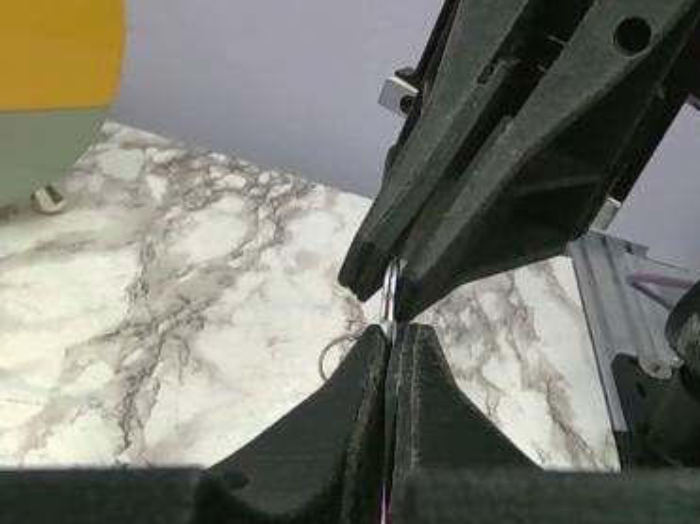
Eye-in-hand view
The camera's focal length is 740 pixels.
(1) Camera distance of pixel (506,310)? Answer in inches.
Solution: 24.8
(2) Where along the depth axis is pixel (344,142), counting from the camera? Answer in inches.
Solution: 29.6
(3) What's the z-distance of pixel (365,180) from the camera? Answer in inches.
Solution: 30.3
